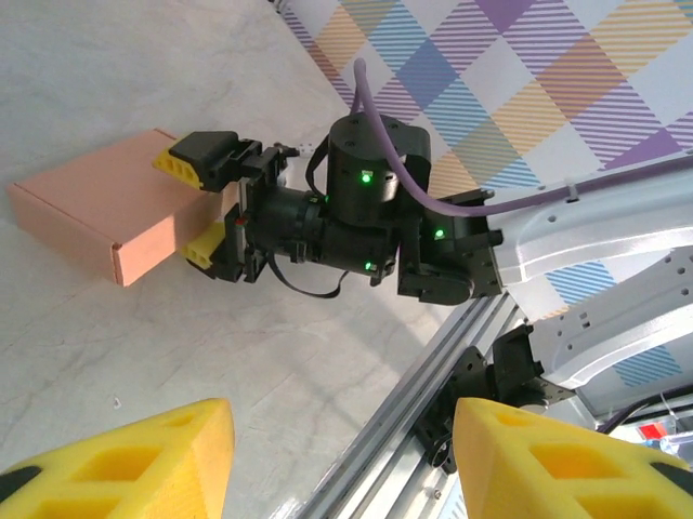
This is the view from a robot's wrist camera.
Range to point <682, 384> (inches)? 26.2
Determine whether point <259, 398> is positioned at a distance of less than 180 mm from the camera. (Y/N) N
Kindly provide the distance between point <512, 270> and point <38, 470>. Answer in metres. 0.300
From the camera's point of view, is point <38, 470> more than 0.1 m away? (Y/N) N
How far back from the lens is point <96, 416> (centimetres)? 30.6
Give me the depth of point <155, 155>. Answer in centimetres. 38.8
